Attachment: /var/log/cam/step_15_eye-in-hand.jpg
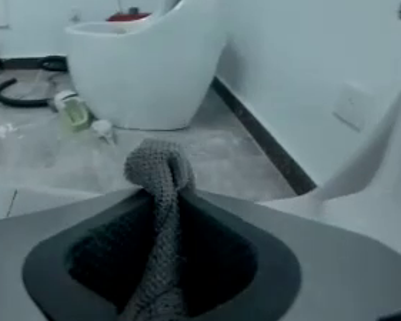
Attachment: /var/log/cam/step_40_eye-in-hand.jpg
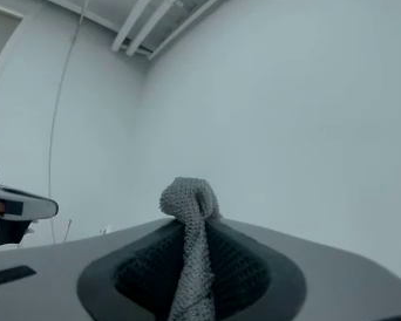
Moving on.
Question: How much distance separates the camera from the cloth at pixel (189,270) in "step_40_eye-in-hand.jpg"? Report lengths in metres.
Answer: 0.099 meters

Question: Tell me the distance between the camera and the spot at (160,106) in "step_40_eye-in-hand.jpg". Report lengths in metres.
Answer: 1.601 meters

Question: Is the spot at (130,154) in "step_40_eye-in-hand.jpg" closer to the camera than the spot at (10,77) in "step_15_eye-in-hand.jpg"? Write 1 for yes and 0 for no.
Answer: 0

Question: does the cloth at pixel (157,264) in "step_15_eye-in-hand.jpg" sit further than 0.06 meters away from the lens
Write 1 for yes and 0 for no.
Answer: 1

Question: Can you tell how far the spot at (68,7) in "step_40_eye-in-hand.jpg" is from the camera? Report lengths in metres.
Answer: 1.247 meters

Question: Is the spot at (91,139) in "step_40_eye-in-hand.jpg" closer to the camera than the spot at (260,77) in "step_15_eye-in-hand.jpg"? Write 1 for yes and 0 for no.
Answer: 0

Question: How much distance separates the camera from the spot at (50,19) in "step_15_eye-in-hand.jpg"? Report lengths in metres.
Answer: 1.103 meters

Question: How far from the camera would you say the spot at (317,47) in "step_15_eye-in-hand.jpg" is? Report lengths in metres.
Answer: 0.565 meters

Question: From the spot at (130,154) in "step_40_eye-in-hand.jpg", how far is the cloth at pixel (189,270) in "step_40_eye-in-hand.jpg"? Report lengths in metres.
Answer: 1.987 meters

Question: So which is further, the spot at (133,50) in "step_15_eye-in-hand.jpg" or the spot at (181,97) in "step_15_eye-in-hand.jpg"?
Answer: the spot at (181,97) in "step_15_eye-in-hand.jpg"

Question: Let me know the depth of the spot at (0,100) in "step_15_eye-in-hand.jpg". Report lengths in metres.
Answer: 0.883 meters

